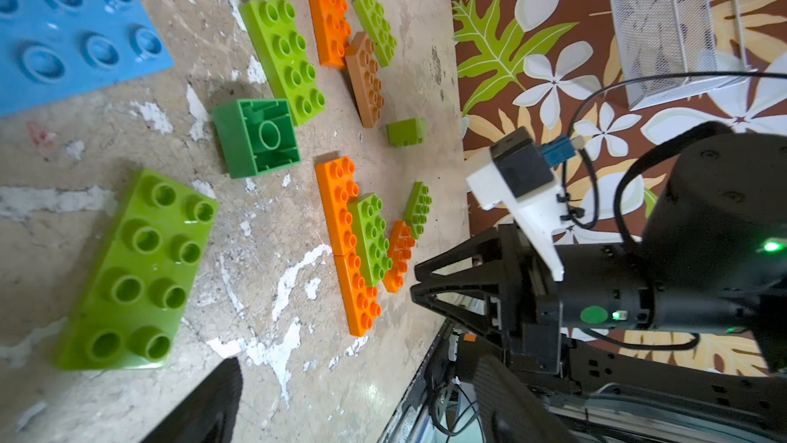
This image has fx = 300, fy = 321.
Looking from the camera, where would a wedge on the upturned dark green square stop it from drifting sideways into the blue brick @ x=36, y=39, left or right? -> Left
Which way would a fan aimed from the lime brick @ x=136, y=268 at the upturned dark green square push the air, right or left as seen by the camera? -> Right
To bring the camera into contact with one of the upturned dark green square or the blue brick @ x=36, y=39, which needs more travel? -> The upturned dark green square
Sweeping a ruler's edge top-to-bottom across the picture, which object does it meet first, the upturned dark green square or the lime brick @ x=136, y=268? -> The upturned dark green square
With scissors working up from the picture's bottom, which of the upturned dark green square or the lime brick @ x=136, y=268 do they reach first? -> The lime brick
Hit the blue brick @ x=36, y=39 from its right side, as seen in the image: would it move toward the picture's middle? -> No
